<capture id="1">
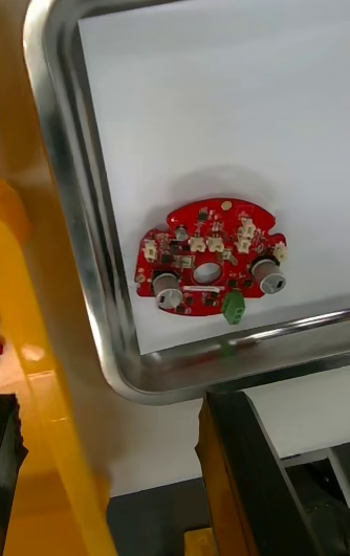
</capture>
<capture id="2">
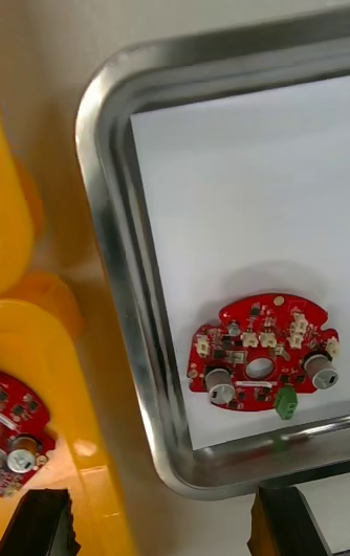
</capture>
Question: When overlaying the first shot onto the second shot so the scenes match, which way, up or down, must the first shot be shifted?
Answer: down

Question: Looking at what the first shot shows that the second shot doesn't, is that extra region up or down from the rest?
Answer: down

